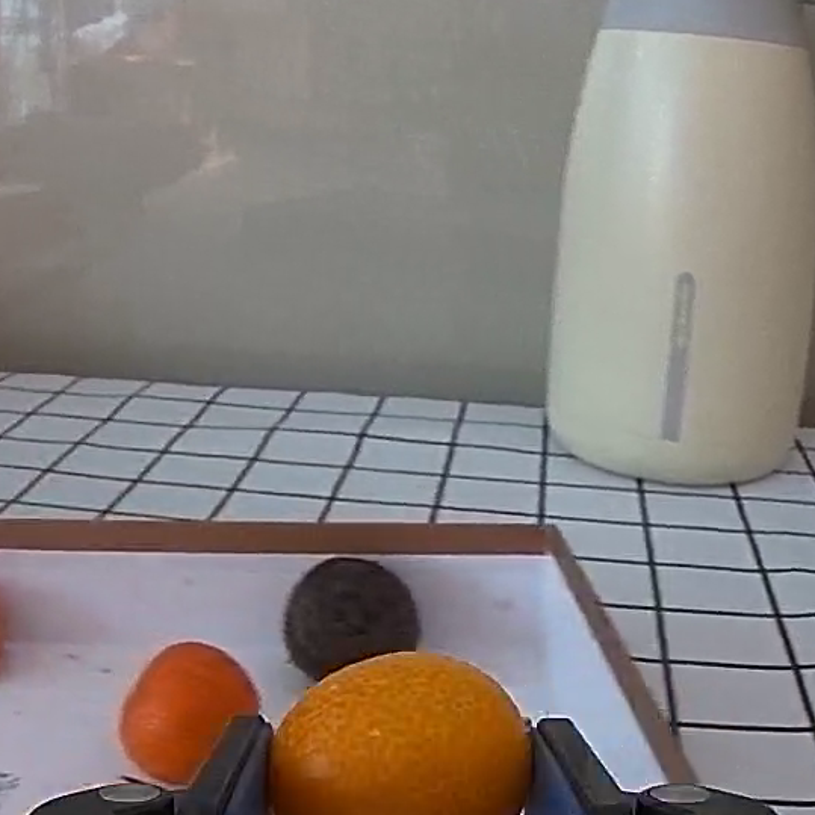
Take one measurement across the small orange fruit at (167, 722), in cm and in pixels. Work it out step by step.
Physical span ≈ 4.0 cm
Endpoints: (131, 760), (231, 657)
Span in the image = sqrt((231 - 131)^2 + (760 - 657)^2) = 144 px
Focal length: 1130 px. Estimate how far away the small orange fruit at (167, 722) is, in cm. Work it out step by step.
Distance = focal length * physical span / span in the image = 1130 * 4.0 / 144 = 31.4 cm
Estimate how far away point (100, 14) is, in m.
0.641
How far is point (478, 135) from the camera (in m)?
0.634
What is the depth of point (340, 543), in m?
0.373
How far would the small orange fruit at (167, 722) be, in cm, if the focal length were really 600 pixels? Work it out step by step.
Distance = focal length * physical span / span in the image = 600 * 4.0 / 144 = 16.7 cm
